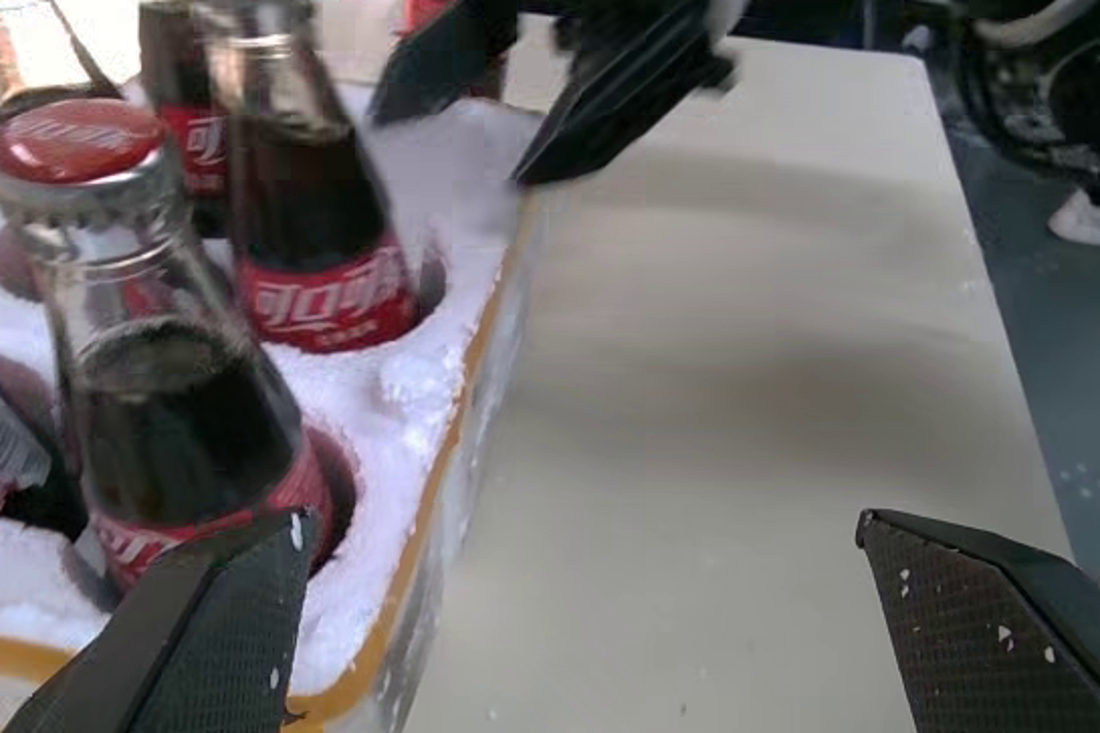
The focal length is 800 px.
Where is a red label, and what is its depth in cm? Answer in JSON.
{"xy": [358, 303], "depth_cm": 22.3}
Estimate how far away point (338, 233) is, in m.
0.210
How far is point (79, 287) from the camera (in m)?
0.130
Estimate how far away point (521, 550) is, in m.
0.287
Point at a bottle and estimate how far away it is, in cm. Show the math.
Location: (186, 435)
Edge pixels: (60, 372), (241, 316)
Apparent span = sqrt((241 - 60)^2 + (372 - 316)^2) = 189 px
True span ≈ 3.3 cm
Distance = focal length * true span / apparent span = 800 * 3.3 / 189 = 14.0 cm
